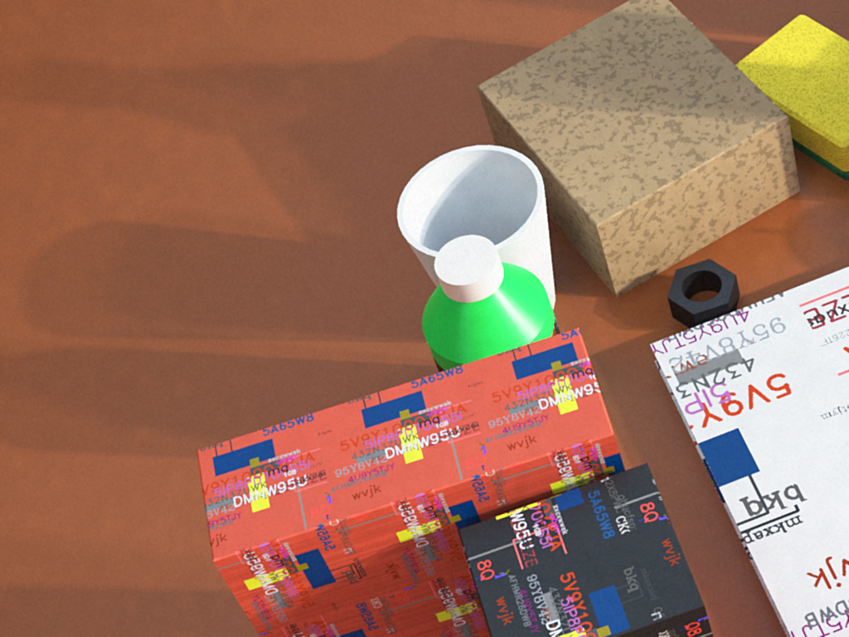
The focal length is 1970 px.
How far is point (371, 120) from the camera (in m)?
1.181
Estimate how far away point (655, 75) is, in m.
1.060
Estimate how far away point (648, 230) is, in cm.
102.5
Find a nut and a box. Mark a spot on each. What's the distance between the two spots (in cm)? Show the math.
Nut: pixel (701, 282), depth ≈ 103.1 cm
Box: pixel (642, 139), depth ≈ 103.3 cm
Difference across the image ≈ 8.1 cm
Depth difference = 103.3 - 103.1 = 0.2 cm
Straight-line distance = √(difference across the image² + depth difference²) = √(8.1² + 0.2²) = 8.1 cm
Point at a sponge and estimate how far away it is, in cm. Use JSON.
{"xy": [807, 88], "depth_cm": 106.8}
